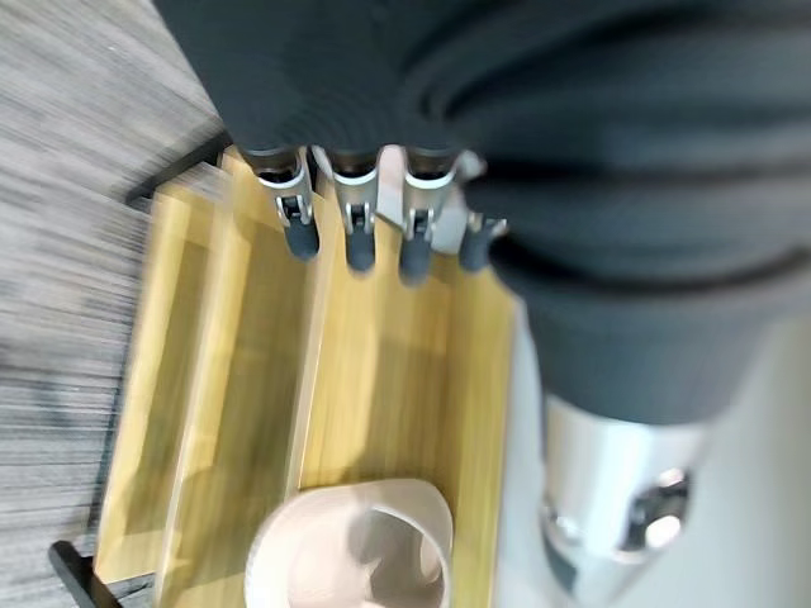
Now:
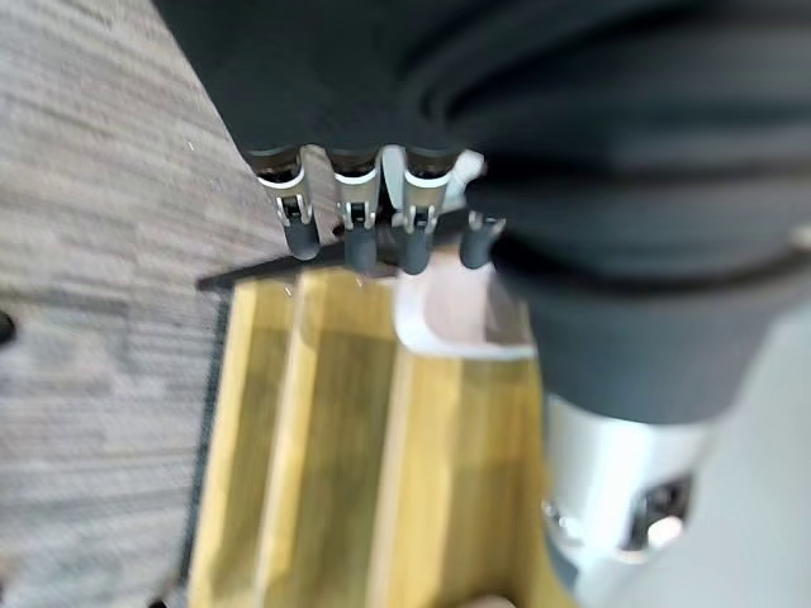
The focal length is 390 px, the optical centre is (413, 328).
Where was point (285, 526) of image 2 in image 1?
[209, 414]
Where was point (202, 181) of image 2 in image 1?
[122, 85]
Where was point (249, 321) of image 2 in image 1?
[172, 228]
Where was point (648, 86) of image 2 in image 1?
on the gripper
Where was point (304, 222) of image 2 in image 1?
on the gripper
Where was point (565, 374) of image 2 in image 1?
on the gripper
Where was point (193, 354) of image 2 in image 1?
[109, 269]
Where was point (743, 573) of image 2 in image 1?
hidden
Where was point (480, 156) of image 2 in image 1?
on the gripper
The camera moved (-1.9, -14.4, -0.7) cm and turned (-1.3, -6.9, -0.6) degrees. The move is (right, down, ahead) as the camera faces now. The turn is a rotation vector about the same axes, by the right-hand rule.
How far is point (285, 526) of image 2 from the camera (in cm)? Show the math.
Same point in image 1: (209, 414)
Lens distortion: small
Corrected for the turn = (209, 414) rotated by (1.3, 6.9, 0.6) degrees = (266, 399)
Shift in y = 399 - 526 = -127 px
Pixels from centre = 399 - 328 = 71 px
Depth = (focal length * move down - pixels from centre * move ahead) / shift = (390 * (-14.4) - 71 * (-0.7)) / (-127) = (-5616 - (-49.7)) / (-127) = -5566.3 / (-127) = 43.8 cm
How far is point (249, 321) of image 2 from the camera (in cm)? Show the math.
Same point in image 1: (172, 228)
Lens distortion: small
Corrected for the turn = (172, 228) rotated by (1.3, 6.9, 0.6) degrees = (233, 223)
Shift in y = 223 - 321 = -98 px
Pixels from centre = 223 - 328 = -105 px
Depth = (focal length * move down - pixels from centre * move ahead) / shift = (390 * (-14.4) - (-105) * (-0.7)) / (-98) = (-5616 - 73.5) / (-98) = -5689.5 / (-98) = 58.1 cm
